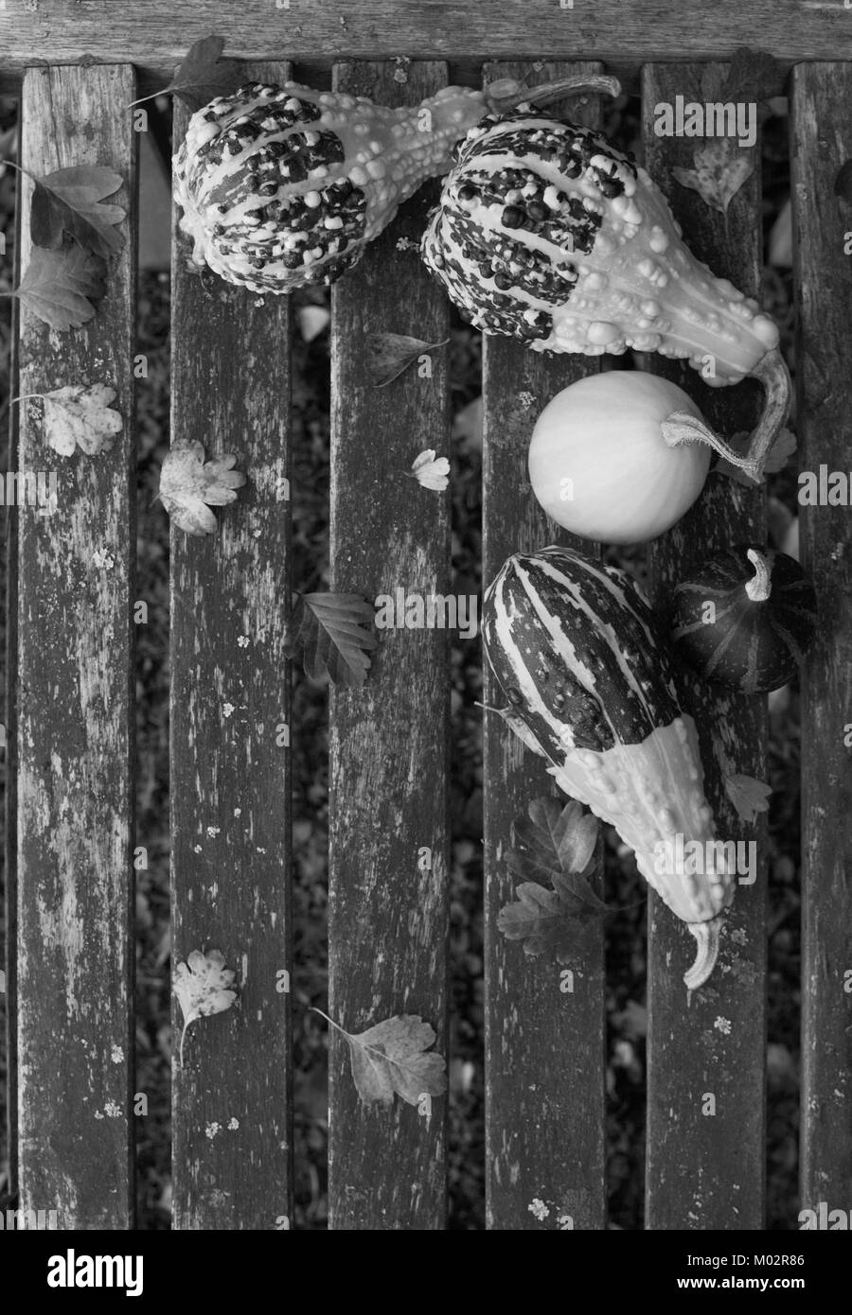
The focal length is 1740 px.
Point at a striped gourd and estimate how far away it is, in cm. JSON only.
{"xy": [609, 721], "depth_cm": 64.0}
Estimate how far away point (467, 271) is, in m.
0.642
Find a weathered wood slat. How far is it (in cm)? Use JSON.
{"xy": [235, 758], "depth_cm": 68.9}
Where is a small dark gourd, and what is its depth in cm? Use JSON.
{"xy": [746, 618], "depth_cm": 64.1}
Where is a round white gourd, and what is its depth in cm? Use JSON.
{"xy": [615, 458], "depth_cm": 64.0}
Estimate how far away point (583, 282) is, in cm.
64.0
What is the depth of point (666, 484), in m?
0.645
